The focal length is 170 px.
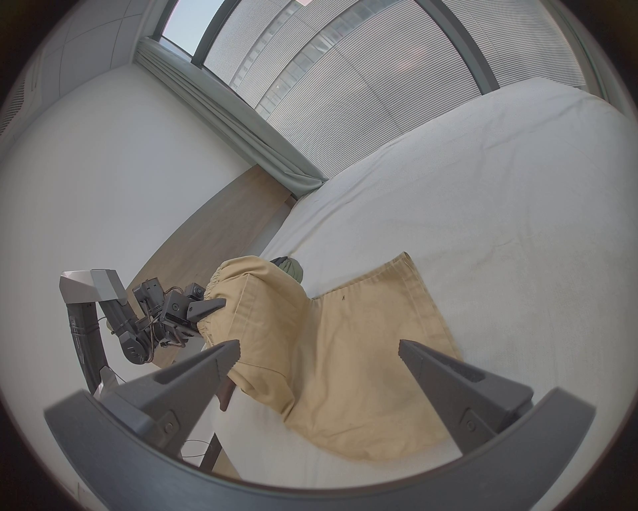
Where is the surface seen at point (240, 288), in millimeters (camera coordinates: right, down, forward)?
(-107, 45, 224)

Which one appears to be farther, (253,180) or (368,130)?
(253,180)

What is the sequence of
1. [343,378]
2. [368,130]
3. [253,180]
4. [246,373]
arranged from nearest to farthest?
1. [246,373]
2. [343,378]
3. [368,130]
4. [253,180]

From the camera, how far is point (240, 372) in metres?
0.178

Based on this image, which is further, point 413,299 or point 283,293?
point 283,293

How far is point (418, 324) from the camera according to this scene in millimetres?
195

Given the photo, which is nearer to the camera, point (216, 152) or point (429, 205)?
point (429, 205)

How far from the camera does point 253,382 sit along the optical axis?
18.0cm

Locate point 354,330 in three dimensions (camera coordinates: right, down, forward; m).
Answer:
(0.057, 0.116, 0.254)

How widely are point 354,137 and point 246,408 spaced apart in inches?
55.78

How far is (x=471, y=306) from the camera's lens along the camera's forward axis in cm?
15.8

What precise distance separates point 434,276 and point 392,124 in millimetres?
1140

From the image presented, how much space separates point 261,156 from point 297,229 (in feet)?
2.548

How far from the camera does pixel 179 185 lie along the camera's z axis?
869mm

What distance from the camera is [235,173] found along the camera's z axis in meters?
1.160

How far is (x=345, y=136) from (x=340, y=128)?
0.219 ft

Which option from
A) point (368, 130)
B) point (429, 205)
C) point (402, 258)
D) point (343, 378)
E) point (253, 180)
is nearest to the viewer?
point (343, 378)

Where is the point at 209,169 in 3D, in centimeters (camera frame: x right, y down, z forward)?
(-77.7, -61.9, 102.8)

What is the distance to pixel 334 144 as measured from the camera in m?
1.096

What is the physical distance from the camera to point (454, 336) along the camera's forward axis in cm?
15.3

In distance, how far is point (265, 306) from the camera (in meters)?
0.238

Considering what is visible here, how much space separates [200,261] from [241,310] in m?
0.843

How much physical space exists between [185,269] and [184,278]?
0.051 meters
